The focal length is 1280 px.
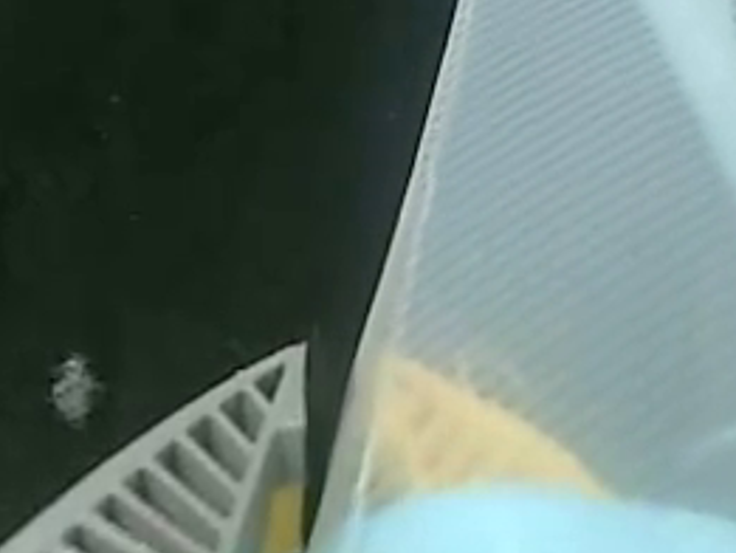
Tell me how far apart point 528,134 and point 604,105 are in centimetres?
1.2

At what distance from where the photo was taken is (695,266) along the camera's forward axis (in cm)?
17.8

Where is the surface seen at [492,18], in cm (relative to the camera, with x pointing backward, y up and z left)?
(-18.8, 3.8, -1.8)

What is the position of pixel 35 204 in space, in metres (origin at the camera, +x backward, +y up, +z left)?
(-0.238, 0.013, 0.060)

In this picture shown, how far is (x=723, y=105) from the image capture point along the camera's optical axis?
181mm

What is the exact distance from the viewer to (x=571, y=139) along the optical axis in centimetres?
18.0

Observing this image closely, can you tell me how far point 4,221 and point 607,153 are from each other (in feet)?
0.381

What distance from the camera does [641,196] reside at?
0.179 metres

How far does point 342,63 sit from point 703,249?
0.085 m

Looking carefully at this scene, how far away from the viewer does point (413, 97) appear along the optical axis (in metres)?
0.227

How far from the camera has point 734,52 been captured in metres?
0.183

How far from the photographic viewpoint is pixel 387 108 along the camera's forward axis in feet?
0.771

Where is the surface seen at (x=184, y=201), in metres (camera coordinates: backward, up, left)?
(-0.237, 0.014, 0.033)

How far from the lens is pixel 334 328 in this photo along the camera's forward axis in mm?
238

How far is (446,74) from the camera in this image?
201 millimetres
